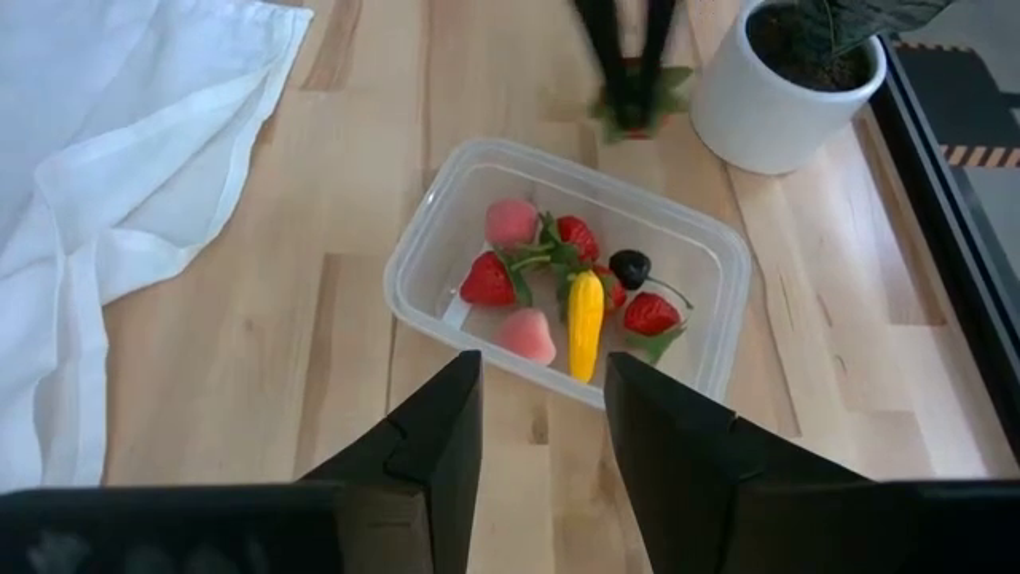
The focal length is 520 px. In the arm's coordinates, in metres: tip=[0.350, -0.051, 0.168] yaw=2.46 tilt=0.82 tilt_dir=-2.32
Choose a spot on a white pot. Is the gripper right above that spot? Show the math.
White pot: at (791, 80)
Spot straight below the gripper: (501, 475)
Error right in the picture: about 0.183 m
Error up in the picture: about 0.237 m
Picture right, in the arm's axes = (cos(yaw), sin(yaw)) = (cos(2.46), sin(2.46)) = (-0.777, 0.630)
Picture up, in the arm's axes = (-sin(yaw), cos(yaw)) = (-0.630, -0.777)
Move = error right * picture right + error up * picture up = 0.183 * (-0.777, 0.630) + 0.237 * (-0.630, -0.777) = (-0.292, -0.069) m
New position = tip + move = (0.350, -0.051) + (-0.292, -0.069) = (0.058, -0.120) m
Length of the move = sqrt((-0.292)^2 + (-0.069)^2) = 0.300 m
Lined up (within 0.02 m)? 0.300 >= 0.02, so no
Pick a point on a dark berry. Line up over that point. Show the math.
Dark berry: at (628, 267)
Spot straight below the gripper: (501, 475)
Error right in the picture: about 0.072 m
Error up in the picture: about 0.114 m
Picture right, in the arm's axes = (cos(yaw), sin(yaw)) = (cos(2.46), sin(2.46)) = (-0.777, 0.630)
Picture up, in the arm's axes = (-sin(yaw), cos(yaw)) = (-0.630, -0.777)
Move = error right * picture right + error up * picture up = 0.072 * (-0.777, 0.630) + 0.114 * (-0.630, -0.777) = (-0.128, -0.043) m
New position = tip + move = (0.350, -0.051) + (-0.128, -0.043) = (0.222, -0.094) m
Length of the move = sqrt((-0.128)^2 + (-0.043)^2) = 0.135 m
Already lined up (within 0.02 m)? 0.135 >= 0.02, so no
